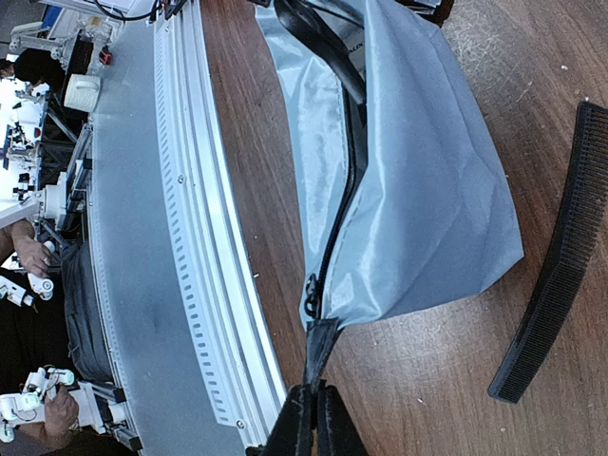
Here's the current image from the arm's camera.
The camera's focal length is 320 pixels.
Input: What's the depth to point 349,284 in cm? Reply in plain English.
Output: Its depth is about 9.2 centimeters.
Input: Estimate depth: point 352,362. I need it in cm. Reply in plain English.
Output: Point 352,362 sits about 21.2 centimeters away.
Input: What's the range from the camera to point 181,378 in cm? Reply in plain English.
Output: Around 36.2 centimeters.
